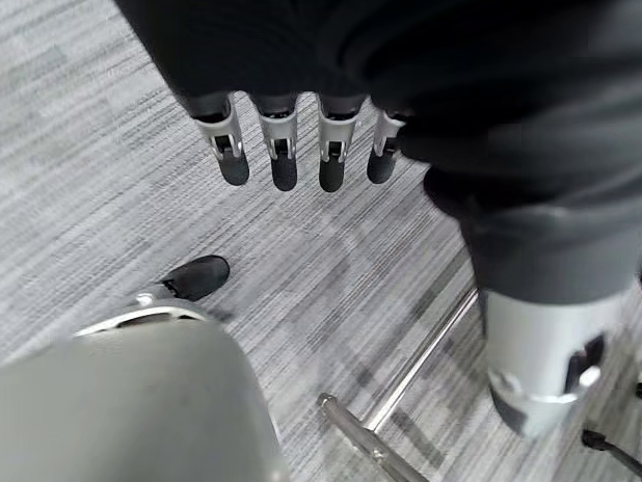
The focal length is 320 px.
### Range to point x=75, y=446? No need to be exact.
5 in, roughly.

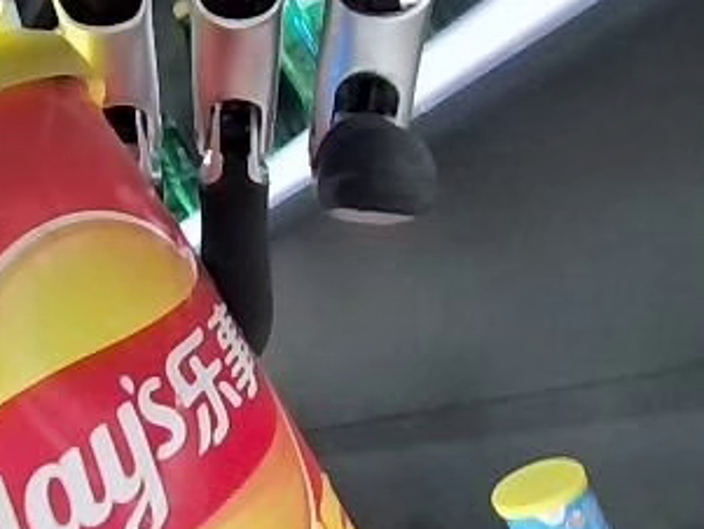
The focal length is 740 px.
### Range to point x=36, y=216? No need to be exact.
3 in, roughly.

